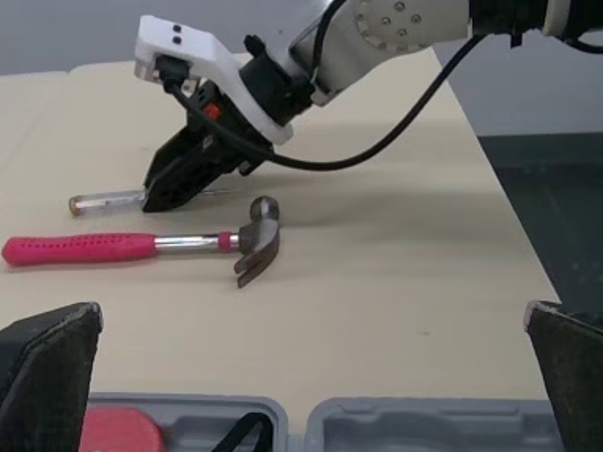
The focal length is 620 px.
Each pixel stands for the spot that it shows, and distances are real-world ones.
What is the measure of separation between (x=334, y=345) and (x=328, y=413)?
0.06m

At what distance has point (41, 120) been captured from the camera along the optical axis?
0.59 metres

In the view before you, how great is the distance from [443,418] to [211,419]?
102 mm

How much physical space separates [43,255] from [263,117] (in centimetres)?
16.7

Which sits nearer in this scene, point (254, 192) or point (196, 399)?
point (196, 399)

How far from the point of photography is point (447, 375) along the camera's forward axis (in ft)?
0.99

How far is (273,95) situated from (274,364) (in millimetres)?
168

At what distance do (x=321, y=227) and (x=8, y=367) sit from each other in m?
0.34

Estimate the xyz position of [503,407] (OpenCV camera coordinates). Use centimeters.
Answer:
(8.7, 7.8, 26.6)

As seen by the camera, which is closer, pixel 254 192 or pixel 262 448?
pixel 262 448

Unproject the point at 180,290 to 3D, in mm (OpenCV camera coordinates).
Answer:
(-73, 39, 369)

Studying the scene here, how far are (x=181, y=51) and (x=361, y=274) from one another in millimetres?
169

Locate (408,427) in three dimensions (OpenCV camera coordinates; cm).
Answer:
(4.6, 8.7, 26.5)

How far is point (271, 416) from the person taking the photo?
0.880 feet

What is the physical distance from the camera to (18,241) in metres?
0.39

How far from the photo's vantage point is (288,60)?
0.38 metres

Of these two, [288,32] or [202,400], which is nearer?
[202,400]

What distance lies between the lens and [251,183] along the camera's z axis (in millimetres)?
460

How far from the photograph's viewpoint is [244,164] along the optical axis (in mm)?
419

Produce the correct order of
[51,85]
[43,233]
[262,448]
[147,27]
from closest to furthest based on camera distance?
1. [262,448]
2. [147,27]
3. [43,233]
4. [51,85]

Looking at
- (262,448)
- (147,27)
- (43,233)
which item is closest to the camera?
(262,448)

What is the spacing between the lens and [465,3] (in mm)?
340

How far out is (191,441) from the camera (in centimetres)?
27.1
